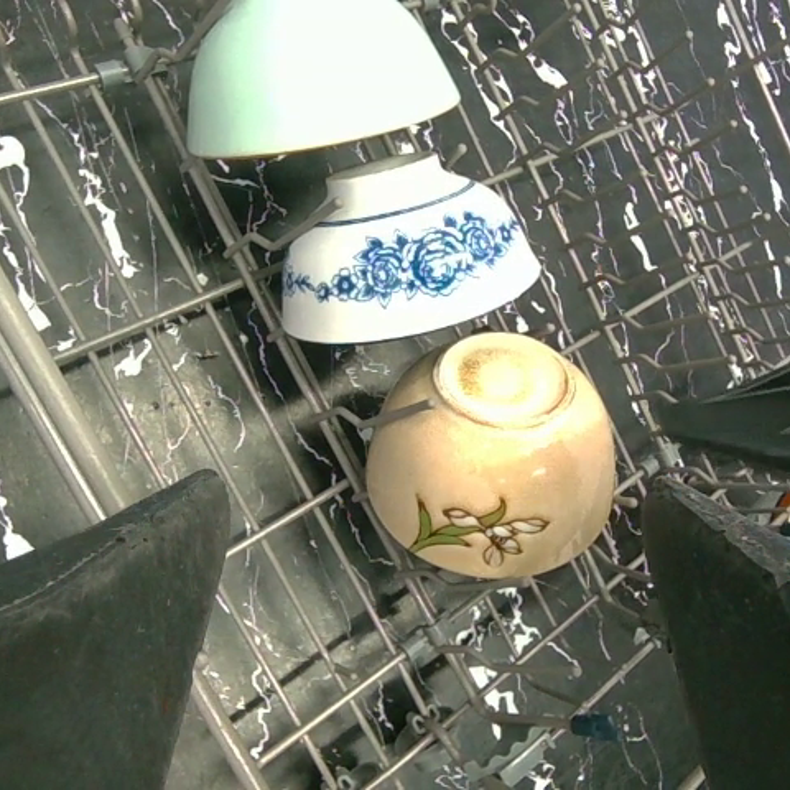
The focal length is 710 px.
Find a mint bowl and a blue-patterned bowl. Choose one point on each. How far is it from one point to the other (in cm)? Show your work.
Mint bowl: pixel (320, 73), depth ≈ 26.5 cm
Blue-patterned bowl: pixel (410, 272), depth ≈ 26.9 cm
Gap across the image ≈ 8.1 cm
Depth gap = 26.9 - 26.5 = 0.4 cm
Straight-line distance = √(gap across the image² + depth gap²) = √(8.1² + 0.4²) = 8.1 cm
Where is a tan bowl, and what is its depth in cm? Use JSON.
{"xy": [491, 453], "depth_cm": 27.8}
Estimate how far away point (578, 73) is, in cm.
50.8
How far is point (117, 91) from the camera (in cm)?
35.1
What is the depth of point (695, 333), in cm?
53.2
